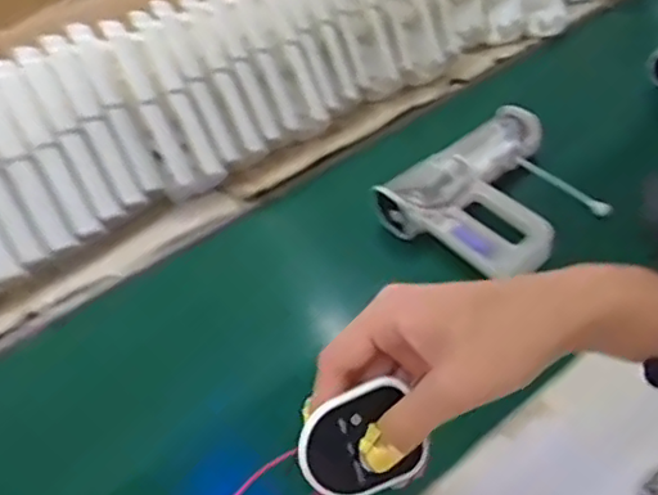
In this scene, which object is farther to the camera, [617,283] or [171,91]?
[171,91]

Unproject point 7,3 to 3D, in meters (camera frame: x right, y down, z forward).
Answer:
(-0.700, -0.538, 1.760)

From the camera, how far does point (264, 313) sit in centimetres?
78.0

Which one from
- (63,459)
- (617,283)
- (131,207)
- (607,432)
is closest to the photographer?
(617,283)

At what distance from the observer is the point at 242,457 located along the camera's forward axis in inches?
29.88

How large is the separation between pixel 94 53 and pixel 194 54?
11.0 cm

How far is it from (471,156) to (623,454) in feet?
1.407

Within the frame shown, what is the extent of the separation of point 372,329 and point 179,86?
0.634 metres

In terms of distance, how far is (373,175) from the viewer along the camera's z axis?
836 millimetres

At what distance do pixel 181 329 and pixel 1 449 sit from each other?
18.8cm

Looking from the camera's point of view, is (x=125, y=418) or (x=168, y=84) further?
(x=168, y=84)

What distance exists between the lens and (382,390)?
0.346 m

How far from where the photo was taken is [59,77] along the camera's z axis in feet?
2.836

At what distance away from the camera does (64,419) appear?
74.1cm

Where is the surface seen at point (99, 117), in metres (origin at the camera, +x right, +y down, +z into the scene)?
(-0.252, -0.144, 0.873)

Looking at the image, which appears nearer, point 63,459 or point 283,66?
point 63,459

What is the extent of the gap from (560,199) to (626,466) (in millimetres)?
349

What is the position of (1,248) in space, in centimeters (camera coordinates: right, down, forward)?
(-32.5, 0.2, 79.8)

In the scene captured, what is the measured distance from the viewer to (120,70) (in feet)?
2.900

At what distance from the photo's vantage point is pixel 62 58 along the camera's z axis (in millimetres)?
875

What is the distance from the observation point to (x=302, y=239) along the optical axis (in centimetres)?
80.6

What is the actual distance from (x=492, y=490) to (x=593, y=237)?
355 mm

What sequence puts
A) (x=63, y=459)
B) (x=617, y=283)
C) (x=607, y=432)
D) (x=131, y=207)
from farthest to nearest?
(x=131, y=207), (x=63, y=459), (x=607, y=432), (x=617, y=283)
